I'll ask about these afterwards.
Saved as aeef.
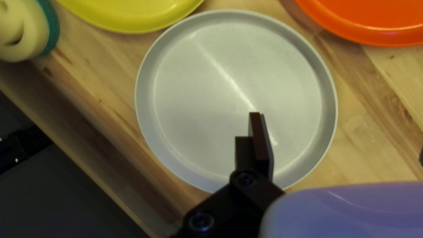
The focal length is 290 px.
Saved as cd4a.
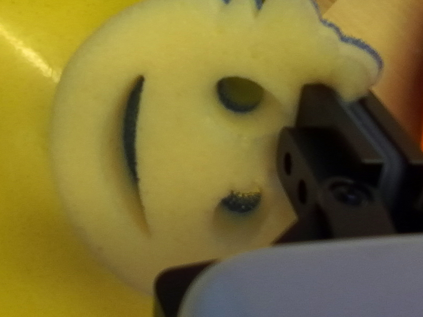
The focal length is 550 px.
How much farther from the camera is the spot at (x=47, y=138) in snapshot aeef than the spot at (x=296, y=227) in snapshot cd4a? 47 cm.
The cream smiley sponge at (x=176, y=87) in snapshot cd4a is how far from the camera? 16 cm.
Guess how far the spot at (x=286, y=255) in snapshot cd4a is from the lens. 8 cm.
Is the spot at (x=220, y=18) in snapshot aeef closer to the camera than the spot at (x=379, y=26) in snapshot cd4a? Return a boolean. False
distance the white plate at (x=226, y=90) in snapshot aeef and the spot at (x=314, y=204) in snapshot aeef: 30 cm.
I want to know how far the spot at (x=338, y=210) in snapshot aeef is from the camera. 7 cm.
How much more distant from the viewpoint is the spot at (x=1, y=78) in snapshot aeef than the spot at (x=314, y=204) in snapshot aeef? 38 cm.
